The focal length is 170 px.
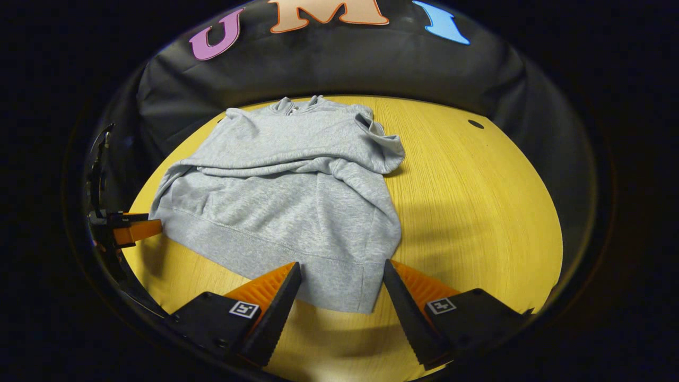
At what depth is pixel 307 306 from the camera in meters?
0.118

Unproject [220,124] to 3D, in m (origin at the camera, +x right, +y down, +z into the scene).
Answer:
(-0.266, -0.179, 0.278)

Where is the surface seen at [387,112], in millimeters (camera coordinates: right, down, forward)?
(119, -234, 365)

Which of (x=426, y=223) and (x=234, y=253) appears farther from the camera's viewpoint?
(x=426, y=223)

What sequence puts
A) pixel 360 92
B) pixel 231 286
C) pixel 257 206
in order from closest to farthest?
pixel 231 286, pixel 257 206, pixel 360 92

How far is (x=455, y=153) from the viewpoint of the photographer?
0.252 m

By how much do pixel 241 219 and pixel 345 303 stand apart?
0.147 m

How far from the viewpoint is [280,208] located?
0.587 feet

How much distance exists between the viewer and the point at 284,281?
10.5 cm

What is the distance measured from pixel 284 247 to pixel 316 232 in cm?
3.6

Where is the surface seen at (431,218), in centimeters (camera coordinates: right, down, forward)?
(10.4, 2.9, 17.2)

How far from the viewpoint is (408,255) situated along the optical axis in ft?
0.482

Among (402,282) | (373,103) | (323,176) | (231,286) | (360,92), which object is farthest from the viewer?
(360,92)

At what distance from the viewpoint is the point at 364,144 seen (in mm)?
225

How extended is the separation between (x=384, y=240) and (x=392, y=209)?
0.039 m

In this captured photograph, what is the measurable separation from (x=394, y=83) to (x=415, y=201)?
0.479m

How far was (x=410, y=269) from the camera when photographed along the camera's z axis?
11.6 cm

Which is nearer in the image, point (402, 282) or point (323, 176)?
point (402, 282)

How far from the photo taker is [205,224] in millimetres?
161

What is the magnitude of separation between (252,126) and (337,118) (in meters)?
0.178

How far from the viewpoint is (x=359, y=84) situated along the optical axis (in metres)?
0.434

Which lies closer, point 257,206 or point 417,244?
point 417,244

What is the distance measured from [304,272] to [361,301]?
0.191 ft
